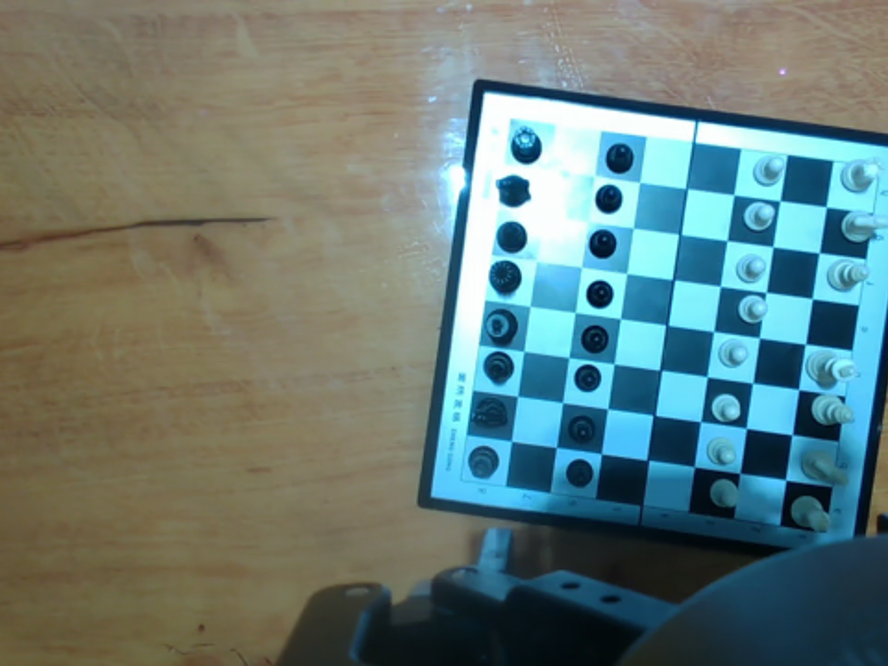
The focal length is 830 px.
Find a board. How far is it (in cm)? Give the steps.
Location: (626, 472)
Edges: (641, 532), (699, 109)
Size in pixels = sqrt((699 - 641)^2 + (532 - 109)^2) = 427 px
Physical size: about 20.9 cm
Depth = focal length * physical size / size in pixels = 830 * 20.9 / 427 = 40.6 cm
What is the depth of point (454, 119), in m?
0.422
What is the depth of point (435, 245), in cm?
42.4
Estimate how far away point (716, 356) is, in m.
0.410
